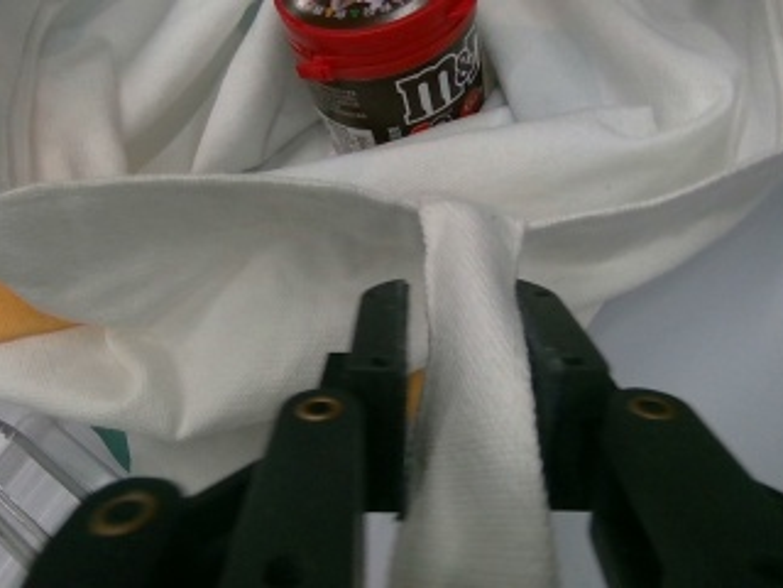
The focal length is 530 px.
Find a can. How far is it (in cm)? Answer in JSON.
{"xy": [387, 62], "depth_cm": 15.9}
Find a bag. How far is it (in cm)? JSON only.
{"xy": [187, 246], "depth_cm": 9.9}
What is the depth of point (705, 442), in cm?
6.4
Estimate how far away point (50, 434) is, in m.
0.194
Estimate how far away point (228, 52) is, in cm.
20.6
